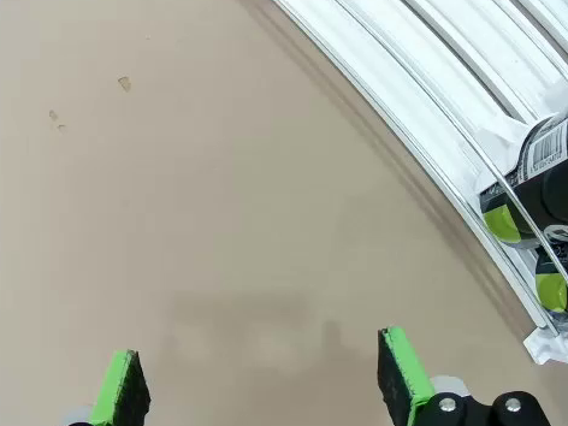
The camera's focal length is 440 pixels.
measured depth of the surface at 336,92: 26.4 centimeters
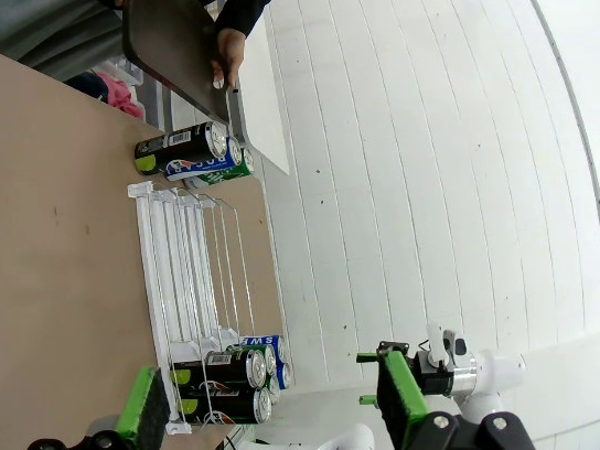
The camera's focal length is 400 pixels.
measured depth of the rack at 180,274: 64.2 centimeters
